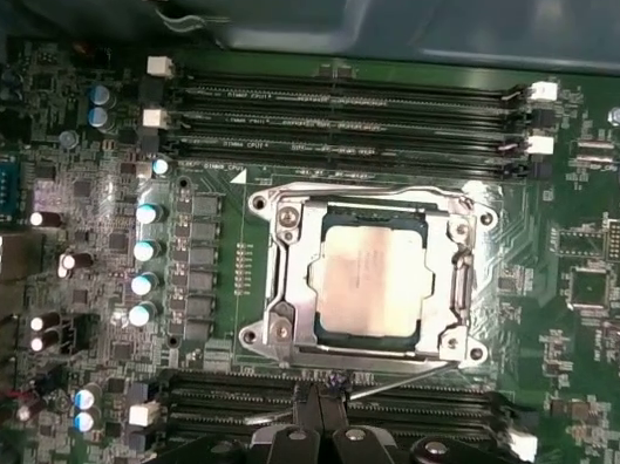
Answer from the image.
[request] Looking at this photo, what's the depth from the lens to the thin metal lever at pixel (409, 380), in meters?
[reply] Maybe 0.197 m.
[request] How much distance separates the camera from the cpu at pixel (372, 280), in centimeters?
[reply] Maybe 18.9 cm.
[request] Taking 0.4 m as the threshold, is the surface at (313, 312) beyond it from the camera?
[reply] No
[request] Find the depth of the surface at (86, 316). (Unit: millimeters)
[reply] I'd estimate 193 mm.
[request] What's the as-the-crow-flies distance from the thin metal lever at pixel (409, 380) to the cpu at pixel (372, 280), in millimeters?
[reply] The distance is about 46 mm.
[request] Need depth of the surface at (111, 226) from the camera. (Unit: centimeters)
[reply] Depth: 19.3 cm.
